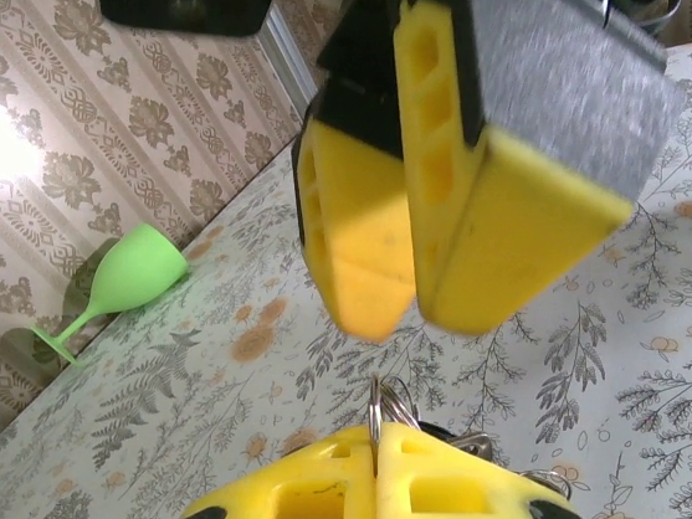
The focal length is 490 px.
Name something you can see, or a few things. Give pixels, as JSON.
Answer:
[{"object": "keyring", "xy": [375, 409]}]

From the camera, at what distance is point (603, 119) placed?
0.085m

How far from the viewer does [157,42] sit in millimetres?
702

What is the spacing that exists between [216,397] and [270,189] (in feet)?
1.299

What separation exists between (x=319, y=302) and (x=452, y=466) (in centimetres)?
38.8

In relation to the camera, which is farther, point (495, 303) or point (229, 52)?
point (229, 52)

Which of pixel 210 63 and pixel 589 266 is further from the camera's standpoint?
pixel 210 63

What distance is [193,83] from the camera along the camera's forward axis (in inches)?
29.42

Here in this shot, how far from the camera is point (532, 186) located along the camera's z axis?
0.257 ft

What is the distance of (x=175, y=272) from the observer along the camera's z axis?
0.604 metres

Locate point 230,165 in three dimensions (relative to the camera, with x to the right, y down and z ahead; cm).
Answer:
(-18.6, -15.1, 79.7)

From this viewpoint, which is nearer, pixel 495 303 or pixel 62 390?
pixel 495 303

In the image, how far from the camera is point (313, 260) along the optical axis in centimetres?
14.5

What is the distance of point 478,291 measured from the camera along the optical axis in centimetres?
9.0

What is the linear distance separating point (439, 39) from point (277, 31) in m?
0.837

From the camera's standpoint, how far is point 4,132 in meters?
0.558

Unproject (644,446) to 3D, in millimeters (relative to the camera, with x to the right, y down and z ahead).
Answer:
(151, 95, 233)

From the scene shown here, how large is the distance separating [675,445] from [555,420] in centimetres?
5.8
